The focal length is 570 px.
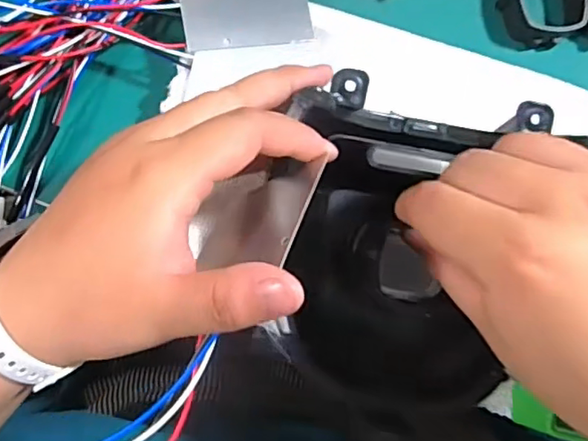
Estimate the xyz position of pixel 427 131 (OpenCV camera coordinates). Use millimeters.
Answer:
(58, -40, 268)

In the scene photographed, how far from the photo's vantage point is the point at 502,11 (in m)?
0.34

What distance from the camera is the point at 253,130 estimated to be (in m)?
0.20

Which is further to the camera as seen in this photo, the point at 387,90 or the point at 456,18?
the point at 456,18

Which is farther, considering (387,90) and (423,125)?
(387,90)

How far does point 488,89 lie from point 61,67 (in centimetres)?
22.1

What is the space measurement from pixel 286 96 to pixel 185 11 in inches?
3.54

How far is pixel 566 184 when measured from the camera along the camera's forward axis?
0.658ft

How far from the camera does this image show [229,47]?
285 mm

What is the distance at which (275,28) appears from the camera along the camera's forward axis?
29.6 cm

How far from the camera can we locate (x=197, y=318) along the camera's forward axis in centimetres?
17.6

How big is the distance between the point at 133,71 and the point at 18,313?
0.503ft

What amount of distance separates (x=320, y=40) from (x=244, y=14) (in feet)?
0.14

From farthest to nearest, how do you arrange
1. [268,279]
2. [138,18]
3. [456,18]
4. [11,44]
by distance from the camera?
[456,18] → [138,18] → [11,44] → [268,279]

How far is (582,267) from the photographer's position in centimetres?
18.9

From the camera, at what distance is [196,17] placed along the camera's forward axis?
0.920 ft

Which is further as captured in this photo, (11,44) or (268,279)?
(11,44)

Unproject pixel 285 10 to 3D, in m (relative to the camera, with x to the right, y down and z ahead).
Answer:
(-0.005, -0.111, 0.299)

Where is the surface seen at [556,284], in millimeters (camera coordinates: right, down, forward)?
(75, 18, 187)

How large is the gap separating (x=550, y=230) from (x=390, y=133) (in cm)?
9.1

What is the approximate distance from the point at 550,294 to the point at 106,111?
0.22 metres

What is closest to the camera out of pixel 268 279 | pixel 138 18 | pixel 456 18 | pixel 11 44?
pixel 268 279

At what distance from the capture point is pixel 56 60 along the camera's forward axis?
27.4 cm
